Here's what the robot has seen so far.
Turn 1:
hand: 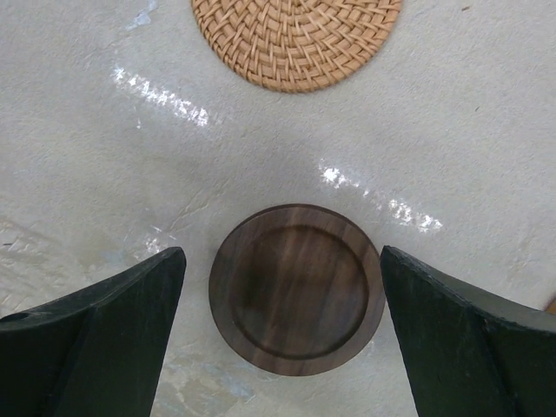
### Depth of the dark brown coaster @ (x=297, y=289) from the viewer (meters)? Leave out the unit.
0.173

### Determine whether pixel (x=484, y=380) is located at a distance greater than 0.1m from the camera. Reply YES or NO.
NO

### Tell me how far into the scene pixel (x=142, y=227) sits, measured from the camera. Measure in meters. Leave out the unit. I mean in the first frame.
0.175

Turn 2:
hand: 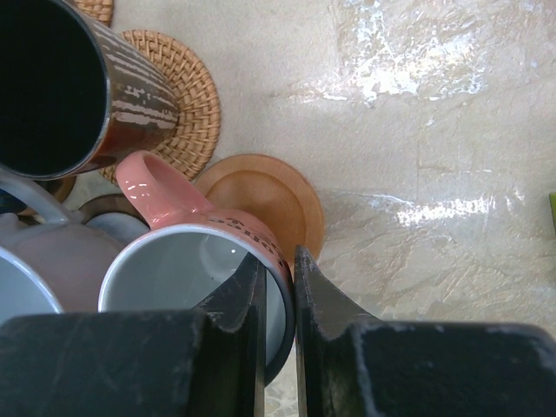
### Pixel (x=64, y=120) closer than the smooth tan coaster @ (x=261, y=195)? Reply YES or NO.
YES

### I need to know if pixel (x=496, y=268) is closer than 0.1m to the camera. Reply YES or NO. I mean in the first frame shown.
NO

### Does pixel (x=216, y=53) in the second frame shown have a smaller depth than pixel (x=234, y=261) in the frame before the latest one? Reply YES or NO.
NO

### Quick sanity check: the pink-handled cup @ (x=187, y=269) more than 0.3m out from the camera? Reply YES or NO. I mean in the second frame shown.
NO

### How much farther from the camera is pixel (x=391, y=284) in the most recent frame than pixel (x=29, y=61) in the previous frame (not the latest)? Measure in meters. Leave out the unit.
0.048

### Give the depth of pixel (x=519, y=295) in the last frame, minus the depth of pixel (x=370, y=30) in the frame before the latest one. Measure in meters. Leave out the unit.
0.043

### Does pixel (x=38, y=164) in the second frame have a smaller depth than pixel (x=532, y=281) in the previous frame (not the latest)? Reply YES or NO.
YES

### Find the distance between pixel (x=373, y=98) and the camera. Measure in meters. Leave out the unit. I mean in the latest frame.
0.190

